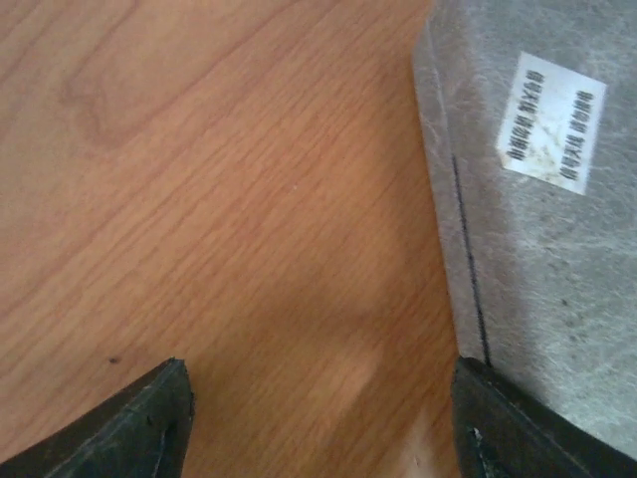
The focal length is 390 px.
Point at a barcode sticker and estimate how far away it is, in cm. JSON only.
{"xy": [550, 122], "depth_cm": 8.0}
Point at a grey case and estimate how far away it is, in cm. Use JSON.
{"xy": [537, 198], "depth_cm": 7.7}
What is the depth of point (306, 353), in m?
0.10
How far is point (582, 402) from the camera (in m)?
0.07
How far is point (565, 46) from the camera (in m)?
0.08
